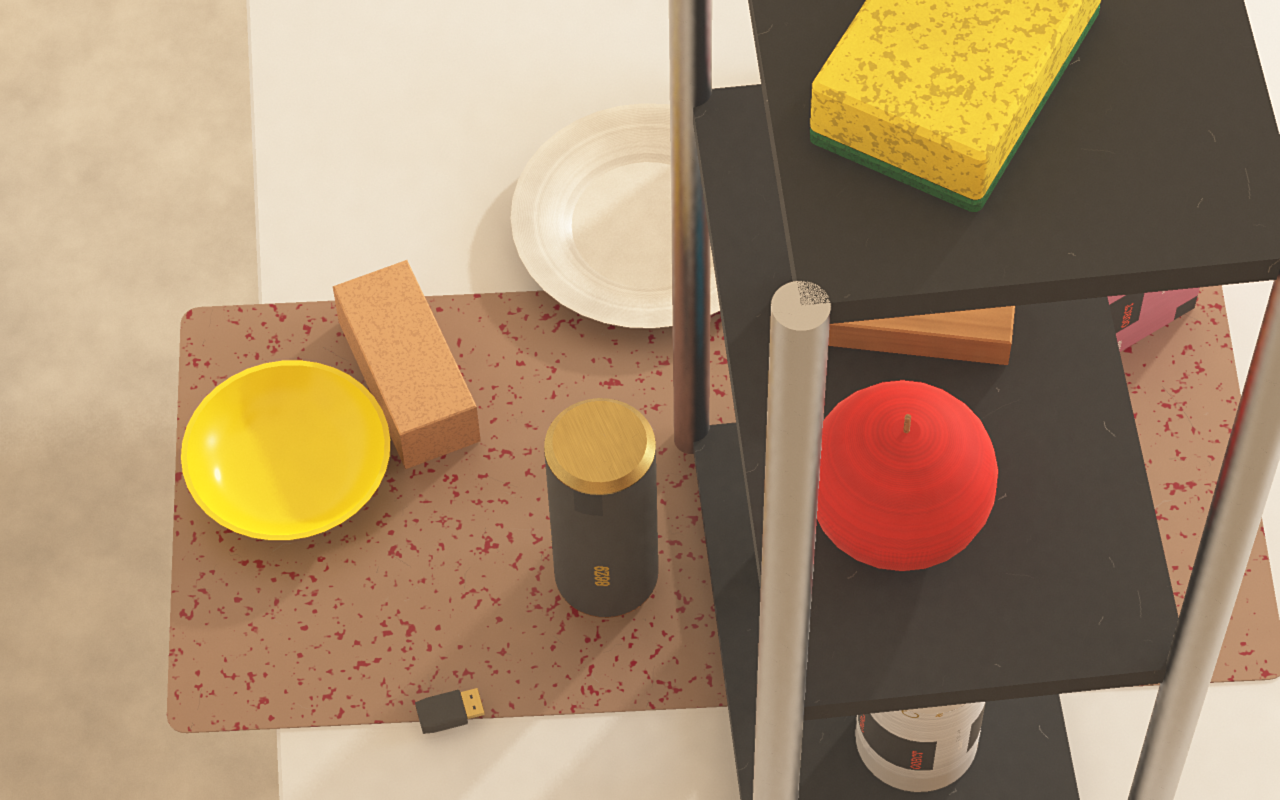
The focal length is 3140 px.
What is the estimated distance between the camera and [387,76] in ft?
5.827

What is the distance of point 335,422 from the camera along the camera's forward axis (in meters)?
1.648

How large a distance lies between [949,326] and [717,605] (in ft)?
1.057

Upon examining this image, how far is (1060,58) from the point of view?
1016 mm

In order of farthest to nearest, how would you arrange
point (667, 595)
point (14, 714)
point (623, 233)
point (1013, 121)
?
point (14, 714)
point (623, 233)
point (667, 595)
point (1013, 121)

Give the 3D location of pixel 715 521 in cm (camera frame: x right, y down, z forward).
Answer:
(3.9, 6.2, 160.7)

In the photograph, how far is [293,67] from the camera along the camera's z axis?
1.780 meters

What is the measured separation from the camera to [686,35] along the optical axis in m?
1.342

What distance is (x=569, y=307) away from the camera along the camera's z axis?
65.90 inches

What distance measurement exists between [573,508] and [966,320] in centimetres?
27.1

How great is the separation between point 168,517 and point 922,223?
1419 mm

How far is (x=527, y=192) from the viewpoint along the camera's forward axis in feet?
5.625

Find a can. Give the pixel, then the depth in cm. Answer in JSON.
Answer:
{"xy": [603, 506], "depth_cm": 149.1}

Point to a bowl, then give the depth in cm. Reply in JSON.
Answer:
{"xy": [285, 450], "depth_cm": 164.2}

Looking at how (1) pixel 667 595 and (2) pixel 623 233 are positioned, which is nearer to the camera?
(1) pixel 667 595

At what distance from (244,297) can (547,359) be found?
0.814 meters

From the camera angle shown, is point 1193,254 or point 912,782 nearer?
point 1193,254

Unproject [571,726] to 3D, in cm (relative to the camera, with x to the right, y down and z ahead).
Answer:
(-3.4, 16.2, 156.2)

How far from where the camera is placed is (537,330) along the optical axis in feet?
5.524
